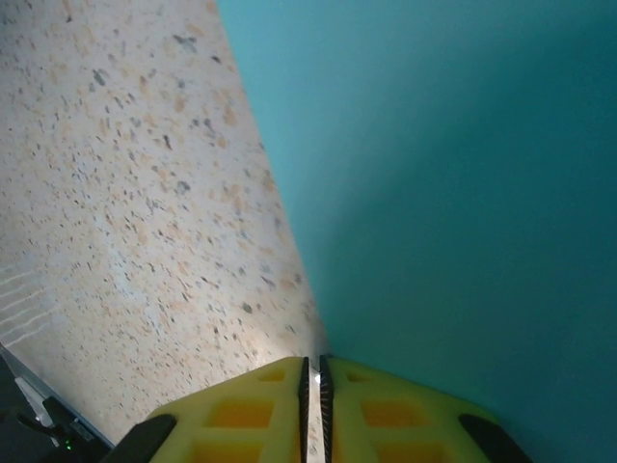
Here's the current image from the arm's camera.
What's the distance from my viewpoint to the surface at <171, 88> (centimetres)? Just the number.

9

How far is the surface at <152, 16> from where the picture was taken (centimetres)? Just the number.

8

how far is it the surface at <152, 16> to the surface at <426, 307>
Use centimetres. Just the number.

8

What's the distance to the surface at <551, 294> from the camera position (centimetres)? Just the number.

5

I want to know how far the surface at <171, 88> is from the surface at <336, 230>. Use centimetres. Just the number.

5

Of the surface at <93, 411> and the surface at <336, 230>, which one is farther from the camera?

surface at <93, 411>

